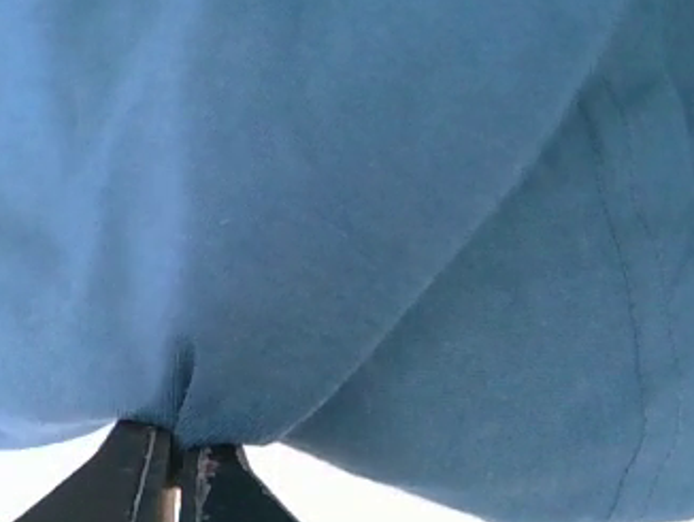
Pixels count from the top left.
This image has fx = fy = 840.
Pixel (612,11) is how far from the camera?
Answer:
14.9 cm
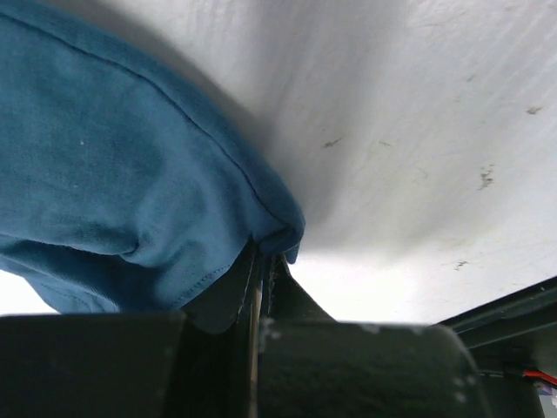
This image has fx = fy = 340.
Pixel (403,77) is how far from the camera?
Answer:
8.0 cm
